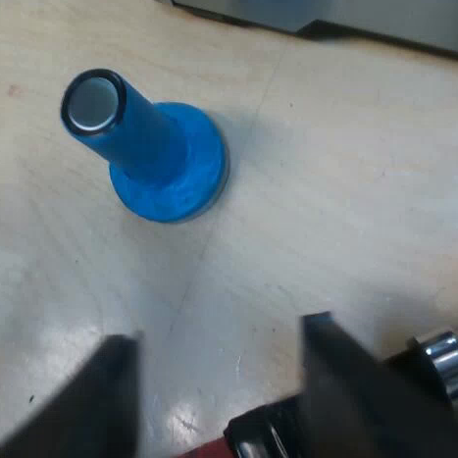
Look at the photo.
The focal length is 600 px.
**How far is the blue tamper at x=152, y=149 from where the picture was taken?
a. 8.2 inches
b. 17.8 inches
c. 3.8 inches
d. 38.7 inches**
a

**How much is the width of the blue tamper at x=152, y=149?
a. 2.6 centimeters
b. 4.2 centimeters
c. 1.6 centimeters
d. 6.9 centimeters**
b

